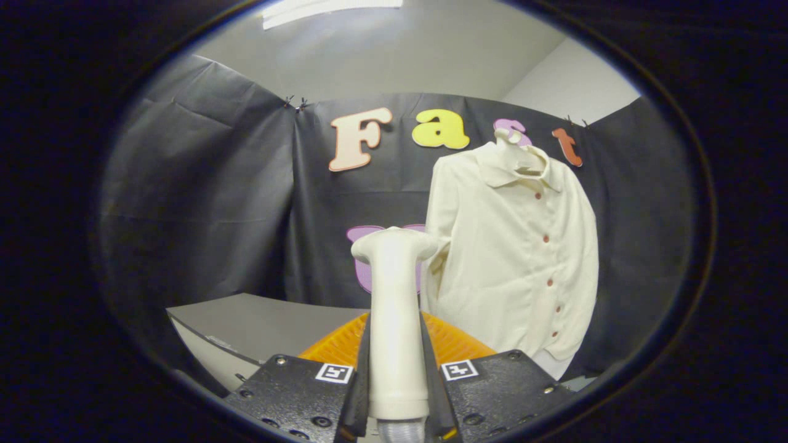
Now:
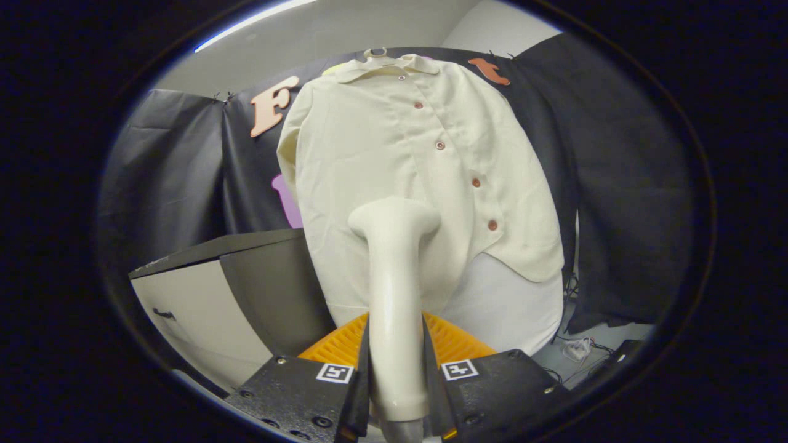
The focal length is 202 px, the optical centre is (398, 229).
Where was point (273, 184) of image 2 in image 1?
[348, 235]
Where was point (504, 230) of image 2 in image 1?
[559, 335]
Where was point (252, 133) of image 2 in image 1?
[332, 165]
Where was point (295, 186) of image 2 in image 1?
[437, 297]
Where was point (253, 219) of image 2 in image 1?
[319, 267]
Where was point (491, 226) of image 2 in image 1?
[554, 334]
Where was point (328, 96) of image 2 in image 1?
[477, 199]
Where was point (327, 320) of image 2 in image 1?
hidden
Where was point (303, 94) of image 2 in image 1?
[445, 179]
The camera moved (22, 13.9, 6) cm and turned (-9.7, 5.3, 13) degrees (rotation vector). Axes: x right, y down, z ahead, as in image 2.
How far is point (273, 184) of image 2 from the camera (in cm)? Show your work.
In image 1: (348, 235)
Lens distortion: too large to triangulate
Depth ≈ 64.2 cm
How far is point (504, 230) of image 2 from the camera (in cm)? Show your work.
In image 1: (559, 335)
Lens distortion: too large to triangulate
Depth ≈ 28.6 cm
